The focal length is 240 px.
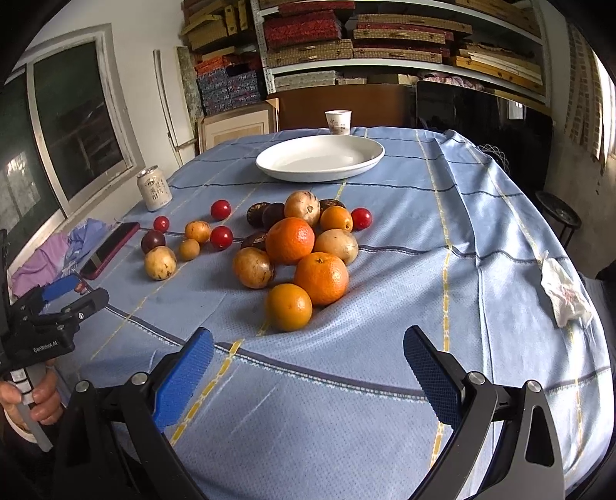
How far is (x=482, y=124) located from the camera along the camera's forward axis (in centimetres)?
90.0

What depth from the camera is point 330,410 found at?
129mm

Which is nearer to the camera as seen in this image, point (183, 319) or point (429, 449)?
point (429, 449)

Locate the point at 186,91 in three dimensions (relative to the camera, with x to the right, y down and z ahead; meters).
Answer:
(-0.918, -1.273, 1.237)

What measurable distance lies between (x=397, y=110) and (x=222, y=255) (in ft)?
4.47

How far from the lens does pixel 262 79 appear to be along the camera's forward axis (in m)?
1.24

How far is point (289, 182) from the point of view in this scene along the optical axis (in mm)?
410

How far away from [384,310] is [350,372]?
2.55 inches

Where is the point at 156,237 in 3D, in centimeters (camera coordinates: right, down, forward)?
(-22.1, -3.7, 29.0)

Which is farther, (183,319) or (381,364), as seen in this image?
(183,319)

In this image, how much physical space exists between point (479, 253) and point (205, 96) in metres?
1.99

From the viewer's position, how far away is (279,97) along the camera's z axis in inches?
49.26

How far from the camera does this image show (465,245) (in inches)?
9.27

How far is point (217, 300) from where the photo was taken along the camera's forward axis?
21.7 cm

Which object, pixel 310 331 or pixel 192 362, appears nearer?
pixel 192 362

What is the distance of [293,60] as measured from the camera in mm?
1054

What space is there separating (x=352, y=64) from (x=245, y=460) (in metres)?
1.59
